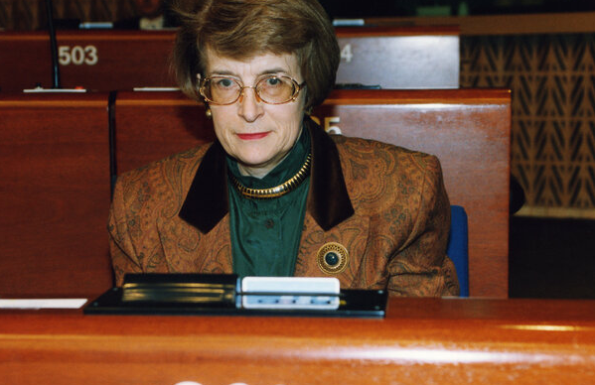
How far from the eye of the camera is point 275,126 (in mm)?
1510

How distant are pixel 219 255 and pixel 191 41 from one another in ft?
1.38

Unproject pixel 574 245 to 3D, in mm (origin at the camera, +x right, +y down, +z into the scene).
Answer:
(1654, 317, 4964)

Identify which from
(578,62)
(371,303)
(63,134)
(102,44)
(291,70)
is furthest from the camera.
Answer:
(578,62)

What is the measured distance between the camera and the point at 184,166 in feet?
5.24

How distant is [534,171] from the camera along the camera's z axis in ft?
18.9

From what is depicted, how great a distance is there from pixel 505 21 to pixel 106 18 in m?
3.15

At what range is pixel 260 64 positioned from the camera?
4.85 ft

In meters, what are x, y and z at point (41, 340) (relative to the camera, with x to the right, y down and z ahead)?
(-0.17, 0.10, 0.54)

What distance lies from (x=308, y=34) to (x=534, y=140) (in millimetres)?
4526

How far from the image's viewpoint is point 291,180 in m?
1.56

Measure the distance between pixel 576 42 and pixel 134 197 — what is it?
4679 mm

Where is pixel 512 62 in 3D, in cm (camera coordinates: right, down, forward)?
(149, -91, 578)

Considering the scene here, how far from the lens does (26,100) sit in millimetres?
1786

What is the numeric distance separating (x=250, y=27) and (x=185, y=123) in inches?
17.4

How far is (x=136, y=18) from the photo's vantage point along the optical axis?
5046 millimetres

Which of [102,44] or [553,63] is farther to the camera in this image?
[553,63]

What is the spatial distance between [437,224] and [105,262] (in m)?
0.75

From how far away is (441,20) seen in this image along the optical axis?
5855mm

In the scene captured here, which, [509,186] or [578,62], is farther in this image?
[578,62]

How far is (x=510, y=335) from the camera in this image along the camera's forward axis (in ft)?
1.74

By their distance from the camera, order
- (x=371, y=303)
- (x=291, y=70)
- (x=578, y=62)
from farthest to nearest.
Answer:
(x=578, y=62)
(x=291, y=70)
(x=371, y=303)

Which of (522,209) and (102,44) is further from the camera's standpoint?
(522,209)
